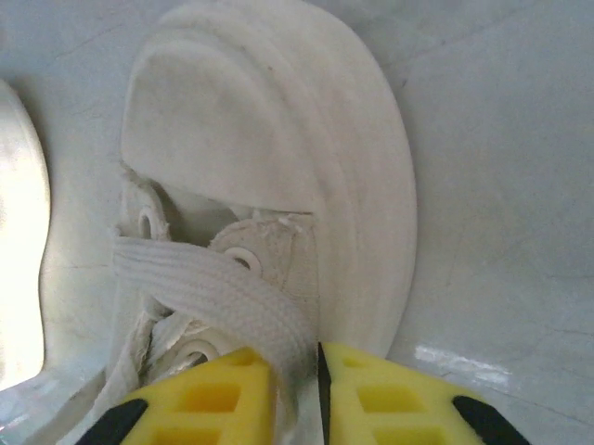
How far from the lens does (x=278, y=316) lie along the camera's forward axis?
0.084 meters

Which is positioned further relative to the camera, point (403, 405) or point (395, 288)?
point (395, 288)

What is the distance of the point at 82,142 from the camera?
8.05 inches

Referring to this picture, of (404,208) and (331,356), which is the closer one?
(331,356)

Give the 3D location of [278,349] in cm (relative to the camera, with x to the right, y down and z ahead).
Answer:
(-0.3, 2.8, 8.2)

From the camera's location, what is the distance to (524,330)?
10.7 centimetres

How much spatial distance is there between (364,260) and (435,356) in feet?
0.176

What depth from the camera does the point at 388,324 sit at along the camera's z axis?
112 mm

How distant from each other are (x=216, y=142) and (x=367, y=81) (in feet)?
0.140

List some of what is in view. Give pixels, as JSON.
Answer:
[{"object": "flat lace strand", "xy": [223, 292]}]

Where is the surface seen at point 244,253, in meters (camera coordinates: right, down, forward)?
(-0.012, 0.007, 0.090)

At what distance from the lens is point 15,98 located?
0.682 ft

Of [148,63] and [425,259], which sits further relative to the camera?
[425,259]

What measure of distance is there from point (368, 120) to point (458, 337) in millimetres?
76

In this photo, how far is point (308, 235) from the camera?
87 mm

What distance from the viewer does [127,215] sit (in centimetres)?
11.7

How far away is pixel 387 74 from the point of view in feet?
0.365

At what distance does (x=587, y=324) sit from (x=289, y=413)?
0.084 m
